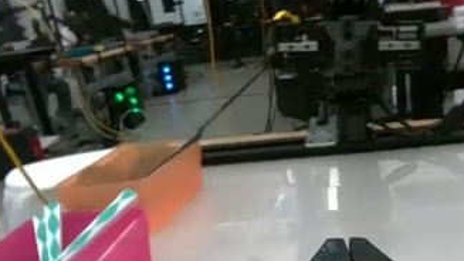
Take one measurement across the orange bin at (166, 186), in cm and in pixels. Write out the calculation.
Real size: about 18.3 cm
Edge pixels: (58, 187), (200, 187)
Size in pixels = 200 - 58 = 142 px
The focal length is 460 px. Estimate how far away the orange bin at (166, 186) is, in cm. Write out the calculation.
Depth = focal length * real size / size in pixels = 460 * 18.3 / 142 = 59.3 cm
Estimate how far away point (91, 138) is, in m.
3.590
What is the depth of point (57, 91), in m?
3.491
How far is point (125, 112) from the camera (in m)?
3.694
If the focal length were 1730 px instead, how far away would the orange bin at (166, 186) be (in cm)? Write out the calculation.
Depth = focal length * real size / size in pixels = 1730 * 18.3 / 142 = 223.0 cm
